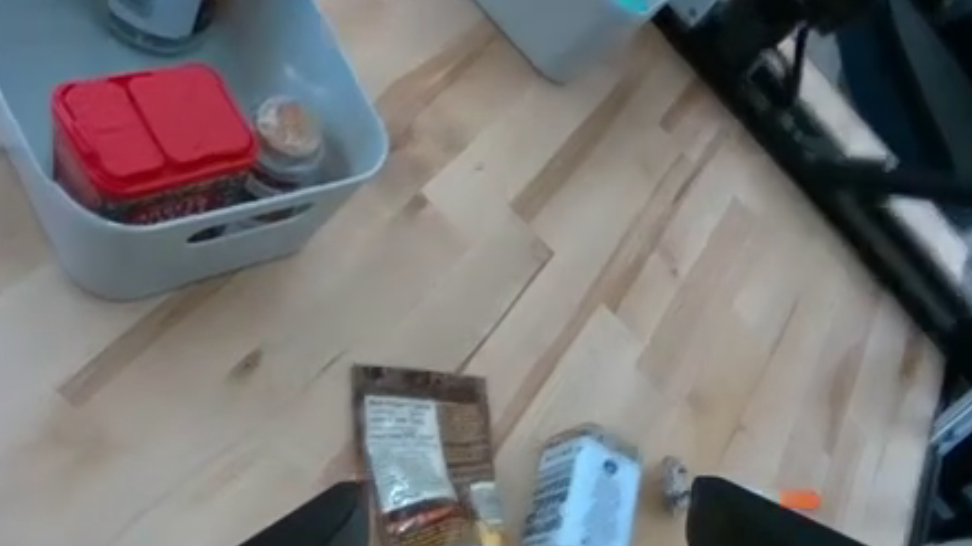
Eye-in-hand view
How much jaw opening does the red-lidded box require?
roughly 7.1 centimeters
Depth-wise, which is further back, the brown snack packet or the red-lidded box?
the brown snack packet
